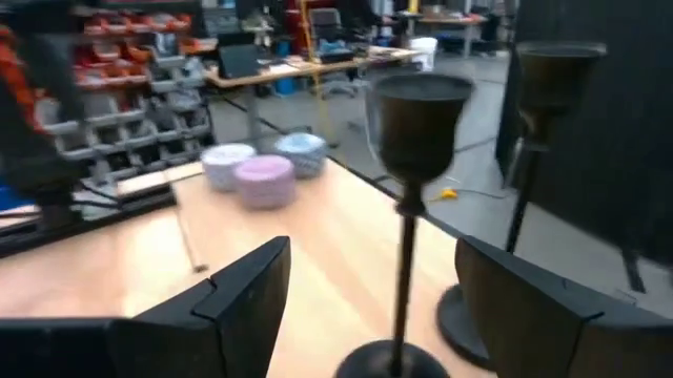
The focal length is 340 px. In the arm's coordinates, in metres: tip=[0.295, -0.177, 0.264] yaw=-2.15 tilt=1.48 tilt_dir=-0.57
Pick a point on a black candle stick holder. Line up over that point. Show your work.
Black candle stick holder: at (557, 62)
Spot straight below the gripper: below the image
Offset right in the image ≈ 0.077 m
Offset up in the image ≈ 0.050 m
Image right, in the arm's axes = (cos(yaw), sin(yaw)) = (cos(-2.15), sin(-2.15)) = (-0.547, -0.837)
Image up, in the arm's axes = (-sin(yaw), cos(yaw)) = (0.837, -0.547)
Move = offset right × image right + offset up × image up = 0.077 × (-0.547, -0.837) + 0.050 × (0.837, -0.547) = (0.000, -0.092) m
New position = tip + move = (0.295, -0.177) + (0.000, -0.092) = (0.295, -0.269) m
Distance to move = √(0.000² + (-0.092)²) = 0.092 m
Lined up already (within 0.02 m)? 0.092 ≥ 0.02, so no
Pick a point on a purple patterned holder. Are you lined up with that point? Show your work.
Purple patterned holder: at (265, 174)
Spot straight below the gripper: below the image
Offset right in the image ≈ -0.091 m
Offset up in the image ≈ 0.225 m
Image right, in the arm's axes = (cos(yaw), sin(yaw)) = (cos(-2.15), sin(-2.15)) = (-0.547, -0.837)
Image up, in the arm's axes = (-sin(yaw), cos(yaw)) = (0.837, -0.547)
Move = offset right × image right + offset up × image up = -0.091 × (-0.547, -0.837) + 0.225 × (0.837, -0.547) = (0.238, -0.047) m
New position = tip + move = (0.295, -0.177) + (0.238, -0.047) = (0.533, -0.224) m
Distance to move = √(0.238² + (-0.047)²) = 0.243 m
Lined up (within 0.02 m)? 0.243 ≥ 0.02, so no
